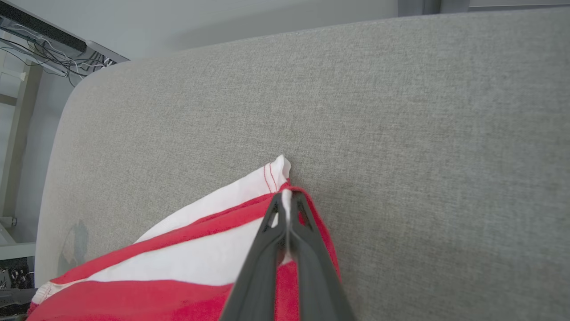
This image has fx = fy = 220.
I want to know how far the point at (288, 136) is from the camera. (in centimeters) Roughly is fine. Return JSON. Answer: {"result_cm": 16}
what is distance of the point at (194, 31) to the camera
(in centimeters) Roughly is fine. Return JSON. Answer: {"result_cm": 55}
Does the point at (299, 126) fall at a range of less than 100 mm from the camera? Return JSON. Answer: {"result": false}
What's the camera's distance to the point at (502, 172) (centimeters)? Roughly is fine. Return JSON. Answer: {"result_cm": 10}
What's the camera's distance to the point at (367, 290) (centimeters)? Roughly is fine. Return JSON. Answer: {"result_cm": 12}
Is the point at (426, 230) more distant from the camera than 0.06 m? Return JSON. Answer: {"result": true}
